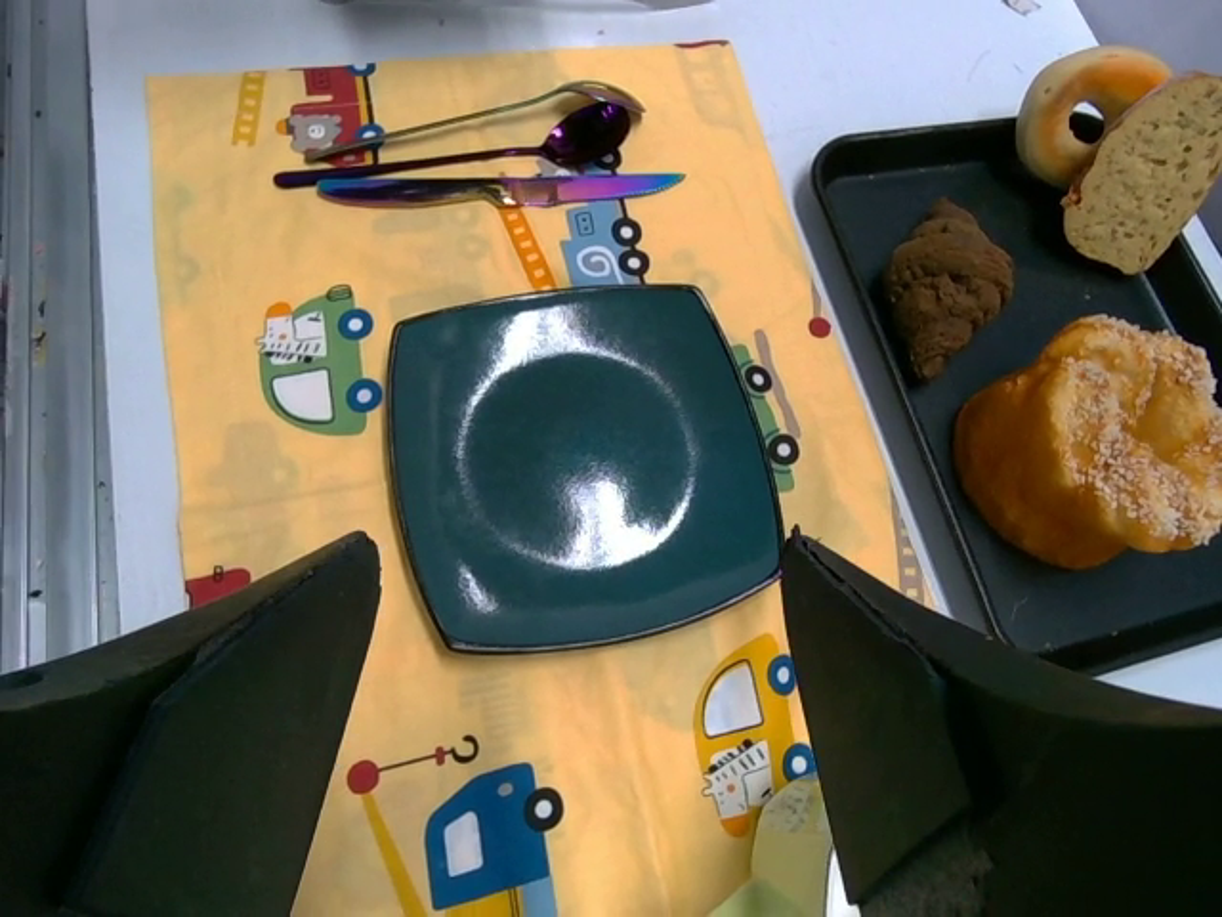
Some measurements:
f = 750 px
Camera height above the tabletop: 0.37 metres
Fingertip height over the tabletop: 0.23 metres
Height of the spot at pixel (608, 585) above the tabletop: 0.02 metres
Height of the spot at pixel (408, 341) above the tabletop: 0.03 metres
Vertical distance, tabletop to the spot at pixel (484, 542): 0.02 metres
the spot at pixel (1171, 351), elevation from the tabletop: 0.07 metres
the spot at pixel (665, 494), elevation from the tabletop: 0.02 metres
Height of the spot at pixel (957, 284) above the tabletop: 0.04 metres
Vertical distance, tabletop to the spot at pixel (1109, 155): 0.06 metres
